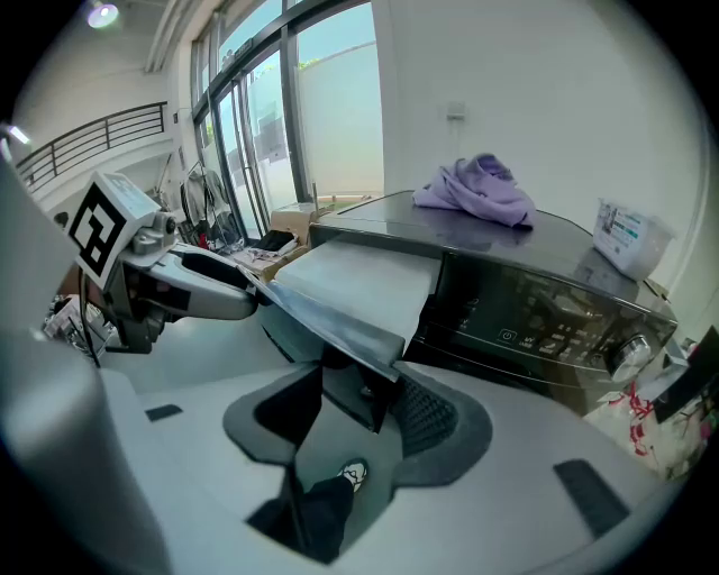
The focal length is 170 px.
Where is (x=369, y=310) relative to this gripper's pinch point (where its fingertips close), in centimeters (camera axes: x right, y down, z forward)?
(1.5, -2.8, 3.2)

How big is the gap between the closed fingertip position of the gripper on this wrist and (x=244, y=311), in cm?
10.1

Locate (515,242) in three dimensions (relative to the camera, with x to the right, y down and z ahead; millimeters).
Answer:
(177, -44, 150)

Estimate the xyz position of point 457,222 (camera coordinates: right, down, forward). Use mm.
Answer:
(136, -80, 207)

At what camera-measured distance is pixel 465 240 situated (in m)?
0.156

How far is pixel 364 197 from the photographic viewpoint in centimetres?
124.8

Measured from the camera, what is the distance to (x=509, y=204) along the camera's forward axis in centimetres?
18.6

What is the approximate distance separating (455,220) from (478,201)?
5.7 cm

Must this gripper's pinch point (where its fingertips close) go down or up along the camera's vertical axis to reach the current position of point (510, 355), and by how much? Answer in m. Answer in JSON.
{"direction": "down", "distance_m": 0.031}

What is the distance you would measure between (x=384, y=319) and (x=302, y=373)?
7.4 centimetres

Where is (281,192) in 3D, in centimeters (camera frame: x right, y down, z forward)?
(-86.4, -98.0, 165.4)

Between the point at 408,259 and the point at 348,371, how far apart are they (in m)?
0.133

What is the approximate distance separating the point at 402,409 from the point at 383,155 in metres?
1.028

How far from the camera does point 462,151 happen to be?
23.81 inches

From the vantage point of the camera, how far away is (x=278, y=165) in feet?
4.806

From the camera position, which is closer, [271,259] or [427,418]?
[427,418]

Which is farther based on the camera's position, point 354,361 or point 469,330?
point 469,330

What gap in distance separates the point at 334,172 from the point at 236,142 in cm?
160.7

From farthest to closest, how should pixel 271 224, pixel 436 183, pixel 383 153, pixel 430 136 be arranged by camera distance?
pixel 271 224 > pixel 383 153 > pixel 430 136 > pixel 436 183

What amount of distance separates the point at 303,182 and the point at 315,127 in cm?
50.1

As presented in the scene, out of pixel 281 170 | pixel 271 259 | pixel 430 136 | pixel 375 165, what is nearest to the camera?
pixel 430 136

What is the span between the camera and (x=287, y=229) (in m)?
1.186

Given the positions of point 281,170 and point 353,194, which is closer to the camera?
point 353,194

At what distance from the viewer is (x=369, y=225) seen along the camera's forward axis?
0.213 m

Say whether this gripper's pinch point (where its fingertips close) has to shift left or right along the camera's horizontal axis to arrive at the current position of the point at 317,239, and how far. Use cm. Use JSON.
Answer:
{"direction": "left", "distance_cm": 6.0}

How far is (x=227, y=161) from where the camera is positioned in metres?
1.759

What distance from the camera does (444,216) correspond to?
9.35 inches
